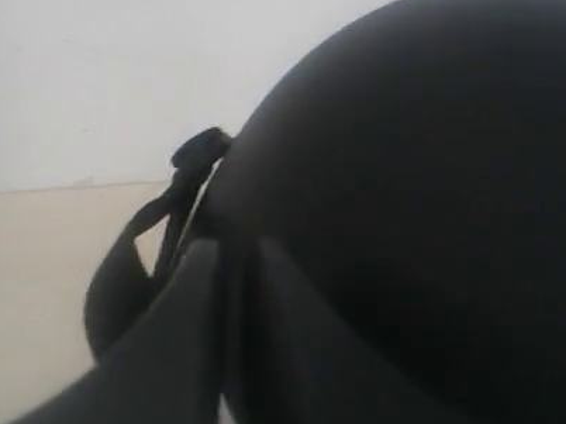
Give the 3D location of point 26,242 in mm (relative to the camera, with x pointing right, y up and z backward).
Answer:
(-218, -26, -584)

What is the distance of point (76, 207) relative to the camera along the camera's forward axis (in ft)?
2.100

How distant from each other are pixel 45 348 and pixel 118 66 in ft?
0.758

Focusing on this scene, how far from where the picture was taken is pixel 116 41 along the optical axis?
1.804 feet

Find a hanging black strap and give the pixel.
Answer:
(128, 261)

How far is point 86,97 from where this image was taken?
1.895 ft

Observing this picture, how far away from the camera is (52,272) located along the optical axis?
0.569 metres

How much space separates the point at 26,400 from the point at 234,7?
343 mm

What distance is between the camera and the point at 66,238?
605mm

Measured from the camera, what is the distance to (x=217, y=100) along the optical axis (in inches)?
25.54

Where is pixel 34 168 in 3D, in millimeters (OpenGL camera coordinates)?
(-222, 38, -607)

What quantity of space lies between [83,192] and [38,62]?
164 mm

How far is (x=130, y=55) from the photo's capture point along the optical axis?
566mm

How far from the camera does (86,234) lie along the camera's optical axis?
2.022 feet

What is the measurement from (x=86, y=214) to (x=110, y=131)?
0.081m
